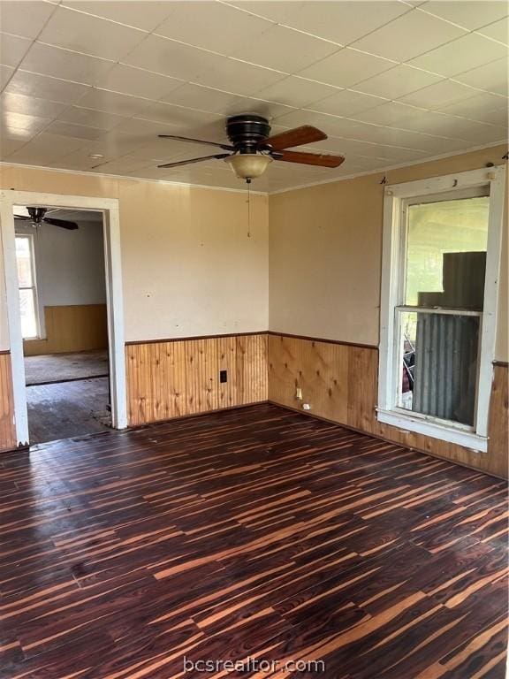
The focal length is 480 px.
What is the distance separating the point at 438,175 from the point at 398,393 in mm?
1893

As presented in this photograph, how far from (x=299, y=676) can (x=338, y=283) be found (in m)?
3.52

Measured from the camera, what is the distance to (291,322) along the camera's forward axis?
537 centimetres

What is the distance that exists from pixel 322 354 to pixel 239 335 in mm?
1047

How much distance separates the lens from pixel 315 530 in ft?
9.32

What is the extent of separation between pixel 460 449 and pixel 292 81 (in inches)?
117

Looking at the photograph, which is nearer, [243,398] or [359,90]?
[359,90]

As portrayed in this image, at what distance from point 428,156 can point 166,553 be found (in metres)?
3.42

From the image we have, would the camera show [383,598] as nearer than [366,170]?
Yes

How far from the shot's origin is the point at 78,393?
20.4 ft

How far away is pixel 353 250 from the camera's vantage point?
456 centimetres

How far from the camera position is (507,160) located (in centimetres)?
336

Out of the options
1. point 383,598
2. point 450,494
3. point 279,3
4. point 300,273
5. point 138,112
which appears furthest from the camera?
point 300,273

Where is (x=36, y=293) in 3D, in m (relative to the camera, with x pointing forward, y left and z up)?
(9.02, 4.10, 0.86)

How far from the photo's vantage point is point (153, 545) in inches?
107

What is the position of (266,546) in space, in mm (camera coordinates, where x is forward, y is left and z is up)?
(2686, -67, -1161)

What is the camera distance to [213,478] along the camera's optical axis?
3.59 m

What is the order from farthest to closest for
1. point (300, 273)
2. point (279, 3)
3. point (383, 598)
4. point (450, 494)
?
point (300, 273) > point (450, 494) > point (383, 598) > point (279, 3)

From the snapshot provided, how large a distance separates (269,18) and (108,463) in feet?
10.9

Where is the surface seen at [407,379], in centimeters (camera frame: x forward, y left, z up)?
(443, -142, -37)

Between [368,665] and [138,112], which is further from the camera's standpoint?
[138,112]

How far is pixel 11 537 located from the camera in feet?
9.14

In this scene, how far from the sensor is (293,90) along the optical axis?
7.99 ft
